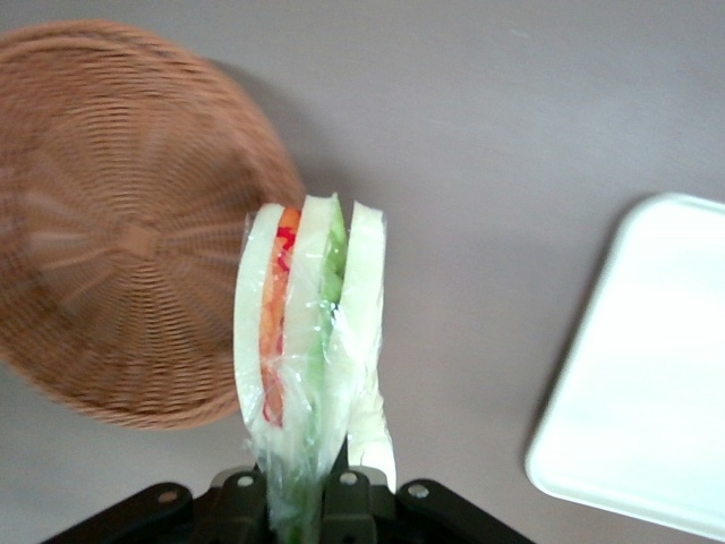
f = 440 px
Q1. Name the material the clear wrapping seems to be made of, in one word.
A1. Plastic

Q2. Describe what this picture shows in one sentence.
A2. A black gripper holds a sandwich in clear wrapping above a grey surface, with a round brown basket on the left and a white tray-like object on the right.

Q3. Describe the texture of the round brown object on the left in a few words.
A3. Woven, with radiating ribs

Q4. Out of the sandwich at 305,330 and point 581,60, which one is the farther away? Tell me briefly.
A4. My answer is point 581,60.

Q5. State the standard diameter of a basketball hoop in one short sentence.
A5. A standard basketball hoop is 18 inches (about 46 cm) in diameter.

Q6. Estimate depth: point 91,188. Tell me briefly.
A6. 13.5 inches.

